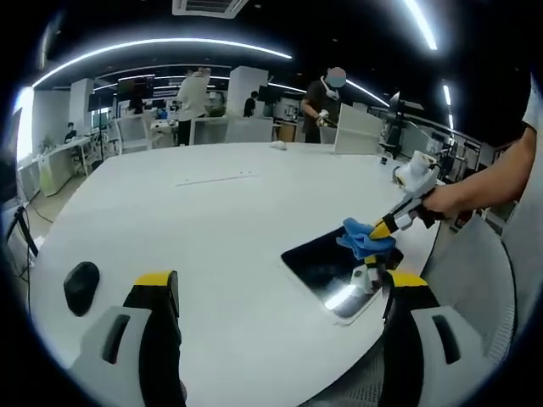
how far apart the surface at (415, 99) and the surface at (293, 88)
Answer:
approximately 4.00m
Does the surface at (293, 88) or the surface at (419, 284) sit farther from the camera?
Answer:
the surface at (293, 88)
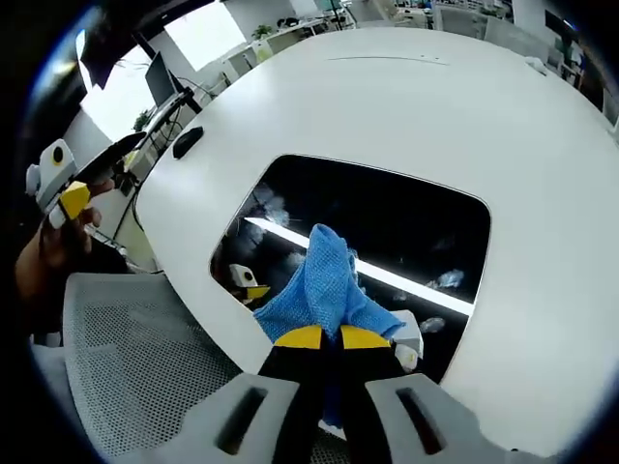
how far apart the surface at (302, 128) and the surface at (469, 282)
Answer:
approximately 0.26m
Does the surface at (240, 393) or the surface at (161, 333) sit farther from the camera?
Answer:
the surface at (161, 333)
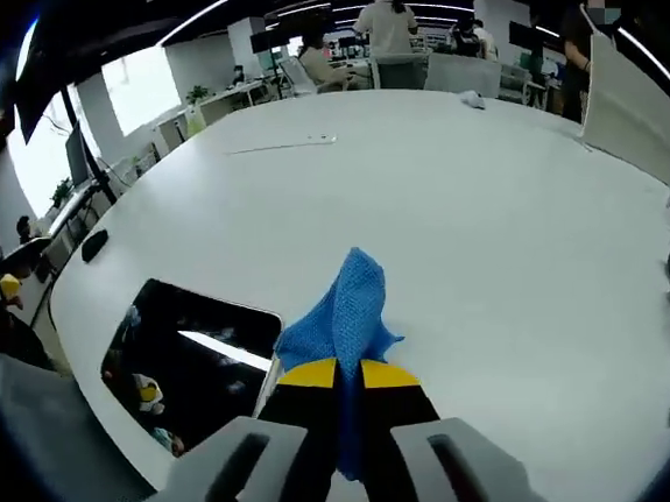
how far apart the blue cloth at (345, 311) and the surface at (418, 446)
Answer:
approximately 0.07m
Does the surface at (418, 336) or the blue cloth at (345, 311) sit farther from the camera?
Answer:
the surface at (418, 336)
